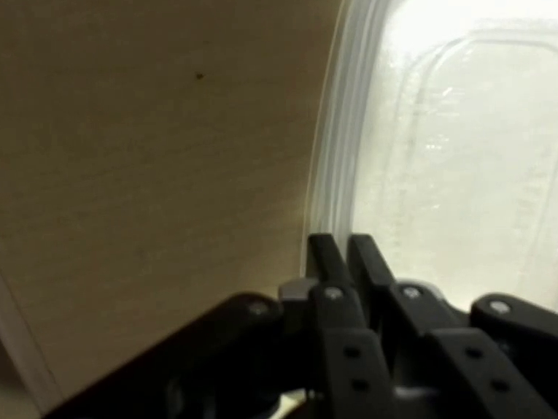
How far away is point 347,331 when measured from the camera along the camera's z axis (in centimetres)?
10.6

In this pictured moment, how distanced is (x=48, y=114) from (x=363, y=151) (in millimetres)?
130

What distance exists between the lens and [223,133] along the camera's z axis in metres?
0.223

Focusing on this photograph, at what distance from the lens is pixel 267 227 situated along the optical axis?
0.240m

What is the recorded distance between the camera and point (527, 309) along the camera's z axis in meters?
0.123

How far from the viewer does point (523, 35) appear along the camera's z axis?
0.211 metres

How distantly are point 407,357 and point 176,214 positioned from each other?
14.2cm

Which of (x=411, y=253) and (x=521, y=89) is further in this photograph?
(x=411, y=253)

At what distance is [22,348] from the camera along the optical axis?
25.7cm

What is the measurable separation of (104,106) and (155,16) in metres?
0.042

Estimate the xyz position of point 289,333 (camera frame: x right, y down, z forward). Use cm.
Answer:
(0.2, 2.8, 12.2)

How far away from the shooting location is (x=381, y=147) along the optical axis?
22.2 cm

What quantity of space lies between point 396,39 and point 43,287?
0.189m

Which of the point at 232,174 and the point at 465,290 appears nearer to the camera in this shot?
the point at 232,174

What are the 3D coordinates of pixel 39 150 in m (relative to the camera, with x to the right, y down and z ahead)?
(-0.101, -0.025, 0.220)

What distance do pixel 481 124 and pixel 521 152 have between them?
23mm

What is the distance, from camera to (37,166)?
0.728 feet

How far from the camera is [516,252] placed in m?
0.247

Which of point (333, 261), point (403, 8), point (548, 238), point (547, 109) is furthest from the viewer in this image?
point (548, 238)

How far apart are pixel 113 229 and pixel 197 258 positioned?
0.040 metres

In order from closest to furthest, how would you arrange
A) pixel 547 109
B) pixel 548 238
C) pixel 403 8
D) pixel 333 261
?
1. pixel 333 261
2. pixel 403 8
3. pixel 547 109
4. pixel 548 238

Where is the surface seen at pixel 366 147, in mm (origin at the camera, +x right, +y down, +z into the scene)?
(35, -25, 221)
